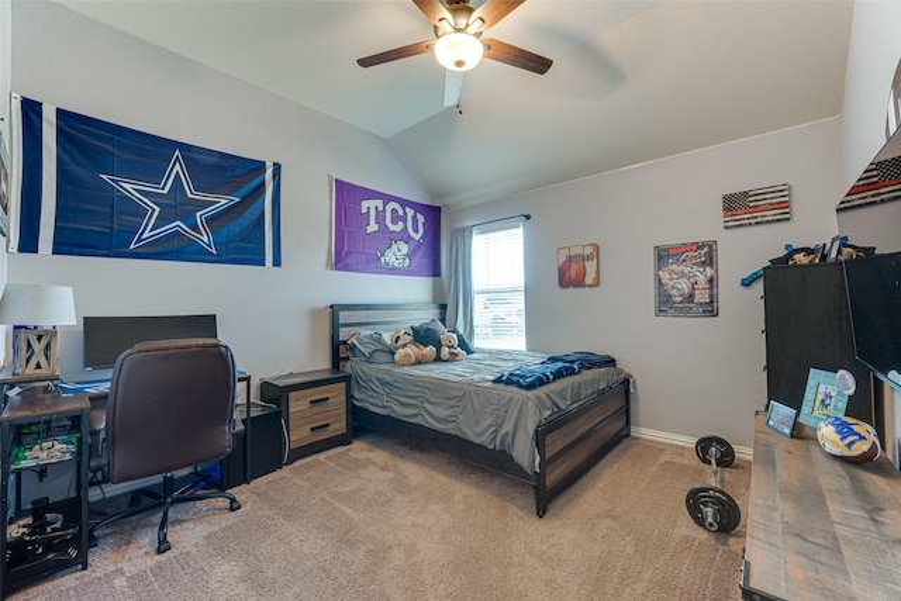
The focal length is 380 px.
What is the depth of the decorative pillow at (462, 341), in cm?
402.3
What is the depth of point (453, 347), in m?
3.660
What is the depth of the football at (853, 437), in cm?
140.6
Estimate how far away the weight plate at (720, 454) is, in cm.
268.8
